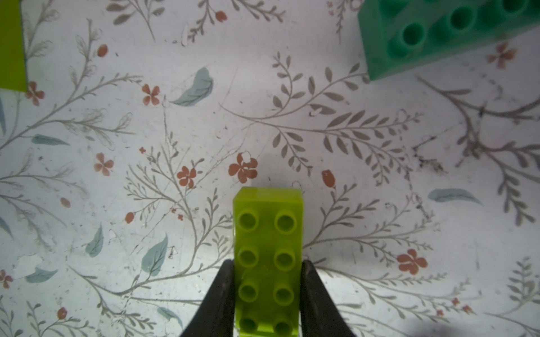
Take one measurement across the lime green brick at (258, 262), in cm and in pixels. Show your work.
Physical size ≈ 3.1 cm
Edge pixels: (234, 262), (301, 262)
Apparent size = 301 - 234 = 67 px
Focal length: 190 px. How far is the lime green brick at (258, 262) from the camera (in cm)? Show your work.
Depth = focal length × physical size / apparent size = 190 × 3.1 / 67 = 8.8 cm
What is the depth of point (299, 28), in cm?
9.7
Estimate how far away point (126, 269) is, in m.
0.132
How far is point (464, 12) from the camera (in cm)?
6.8
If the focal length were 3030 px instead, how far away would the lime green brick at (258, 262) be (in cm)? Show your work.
Depth = focal length × physical size / apparent size = 3030 × 3.1 / 67 = 140.2 cm
